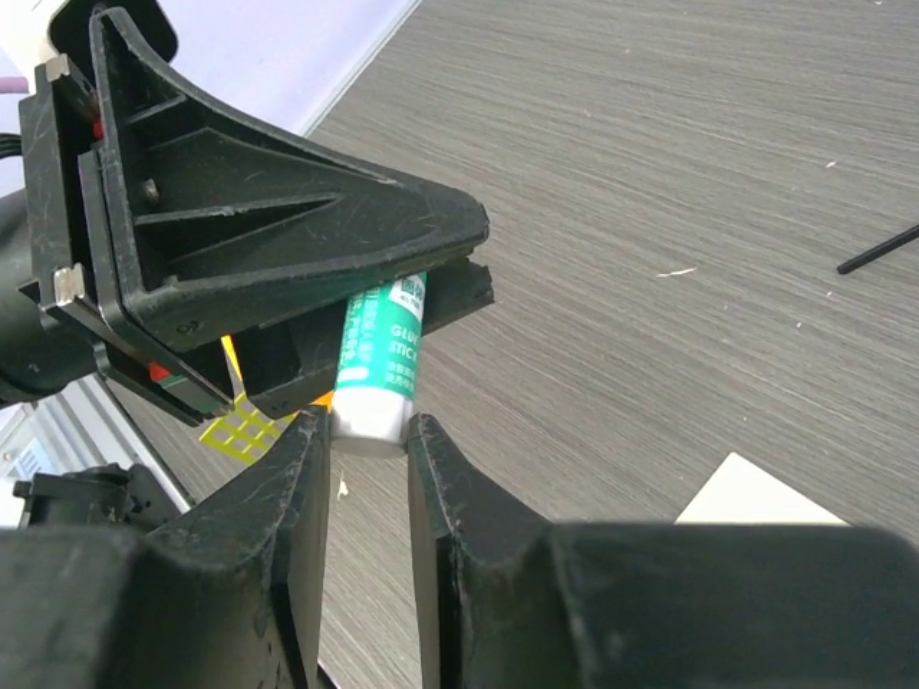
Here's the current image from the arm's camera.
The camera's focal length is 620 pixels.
| fingertips to the glue stick located at (x=382, y=329) along approach axis | 1.4 centimeters |
| the glue stick located at (x=382, y=329) lateral position vs fingertips | 0.3 centimeters to the right |
